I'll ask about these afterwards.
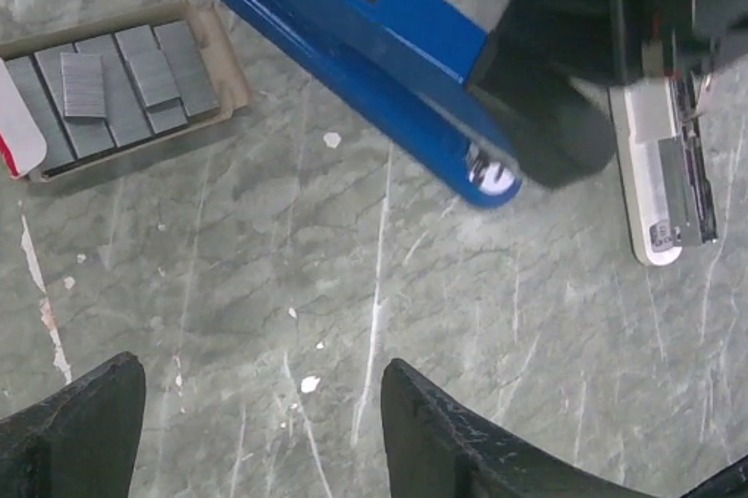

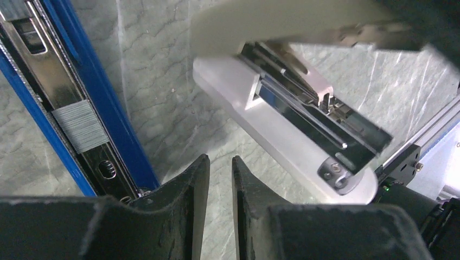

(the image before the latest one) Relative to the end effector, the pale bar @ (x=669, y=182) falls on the right.
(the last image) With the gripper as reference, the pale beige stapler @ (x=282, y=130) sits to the right.
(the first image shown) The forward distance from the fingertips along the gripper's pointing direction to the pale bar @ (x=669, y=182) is 15.6 cm.
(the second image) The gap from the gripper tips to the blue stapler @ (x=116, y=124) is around 6.3 cm.
